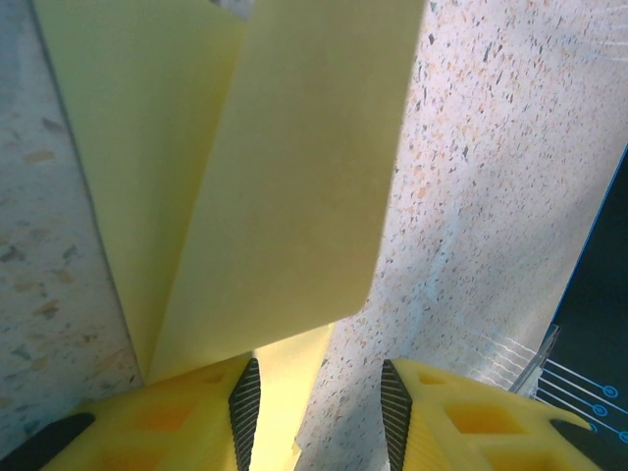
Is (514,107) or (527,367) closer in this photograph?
(514,107)

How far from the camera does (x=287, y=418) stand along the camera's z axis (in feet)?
0.376

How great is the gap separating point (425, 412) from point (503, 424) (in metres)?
0.014

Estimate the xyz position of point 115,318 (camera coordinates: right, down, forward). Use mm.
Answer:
(-34, 14, 65)

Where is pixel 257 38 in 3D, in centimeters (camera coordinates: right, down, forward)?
(-1.0, -3.4, 6.5)

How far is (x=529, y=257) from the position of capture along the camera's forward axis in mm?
270

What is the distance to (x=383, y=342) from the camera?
14.5 cm

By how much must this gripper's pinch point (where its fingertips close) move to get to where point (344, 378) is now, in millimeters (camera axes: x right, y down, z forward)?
(10, 16, 40)

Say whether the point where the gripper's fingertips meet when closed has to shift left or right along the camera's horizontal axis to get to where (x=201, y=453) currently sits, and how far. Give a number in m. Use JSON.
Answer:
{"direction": "left", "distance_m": 0.018}

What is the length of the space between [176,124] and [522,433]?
73mm

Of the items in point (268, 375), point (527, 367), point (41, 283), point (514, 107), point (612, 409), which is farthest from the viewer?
point (612, 409)

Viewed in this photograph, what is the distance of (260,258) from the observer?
0.082 m

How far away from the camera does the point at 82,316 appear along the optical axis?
0.061 meters

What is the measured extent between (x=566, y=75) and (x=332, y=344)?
17.5cm

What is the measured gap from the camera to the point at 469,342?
9.35 inches

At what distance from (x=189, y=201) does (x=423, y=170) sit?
77mm

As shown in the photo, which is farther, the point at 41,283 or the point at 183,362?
the point at 183,362

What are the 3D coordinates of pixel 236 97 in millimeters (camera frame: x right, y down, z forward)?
(-13, -24, 66)

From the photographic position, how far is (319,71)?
0.076 meters

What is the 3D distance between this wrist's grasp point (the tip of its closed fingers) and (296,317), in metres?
0.015

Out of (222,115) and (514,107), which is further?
(514,107)

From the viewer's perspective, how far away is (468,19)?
4.21 inches

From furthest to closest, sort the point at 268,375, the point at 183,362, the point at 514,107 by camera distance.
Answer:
the point at 514,107 > the point at 268,375 > the point at 183,362

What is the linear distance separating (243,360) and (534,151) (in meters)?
0.180

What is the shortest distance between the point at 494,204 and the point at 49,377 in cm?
17.6

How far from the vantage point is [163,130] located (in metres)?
0.060

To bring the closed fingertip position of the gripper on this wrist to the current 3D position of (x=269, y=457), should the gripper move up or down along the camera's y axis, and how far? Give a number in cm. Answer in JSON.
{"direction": "down", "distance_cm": 3.3}
